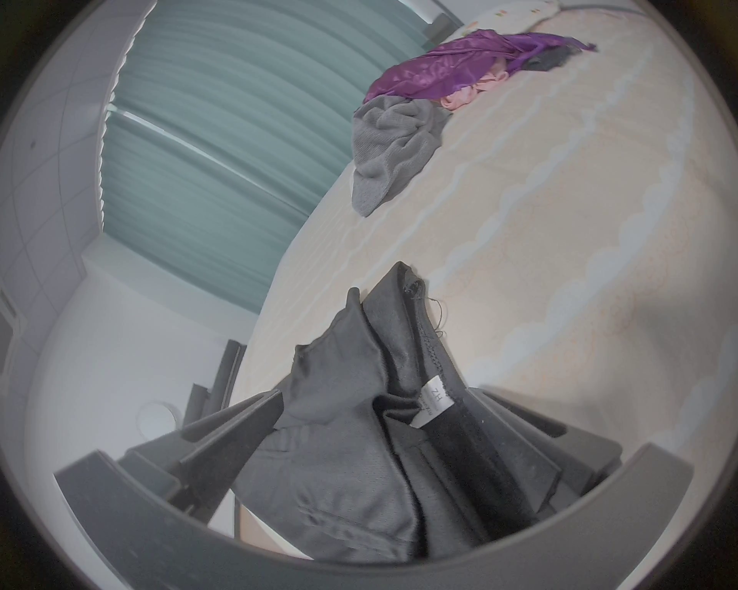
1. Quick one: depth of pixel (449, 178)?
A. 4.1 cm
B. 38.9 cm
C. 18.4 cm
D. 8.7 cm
C
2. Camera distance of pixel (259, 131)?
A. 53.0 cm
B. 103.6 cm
B
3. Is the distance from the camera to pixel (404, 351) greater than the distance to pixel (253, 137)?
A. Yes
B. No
B
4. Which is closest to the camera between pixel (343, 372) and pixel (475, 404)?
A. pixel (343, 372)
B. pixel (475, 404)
B
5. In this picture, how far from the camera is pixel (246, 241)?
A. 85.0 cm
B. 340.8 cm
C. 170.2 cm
C
